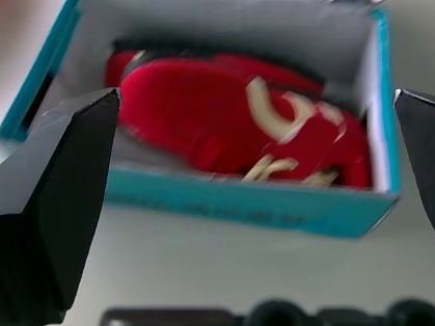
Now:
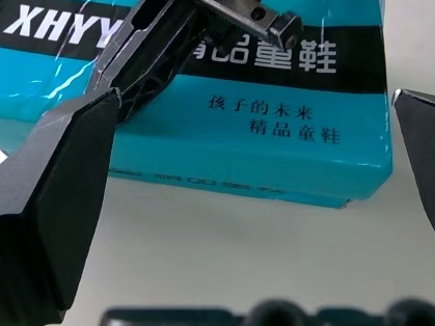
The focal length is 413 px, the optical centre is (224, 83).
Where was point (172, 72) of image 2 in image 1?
moved
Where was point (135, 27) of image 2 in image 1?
moved
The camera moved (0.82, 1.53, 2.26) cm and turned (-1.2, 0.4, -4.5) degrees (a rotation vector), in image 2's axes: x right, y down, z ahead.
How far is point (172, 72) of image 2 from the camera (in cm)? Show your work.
Match in image 1: it moved, so can't triangulate
Estimated depth ~ 18.9 cm
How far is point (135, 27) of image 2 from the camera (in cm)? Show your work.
Match in image 1: it moved, so can't triangulate
Estimated depth ~ 18.1 cm
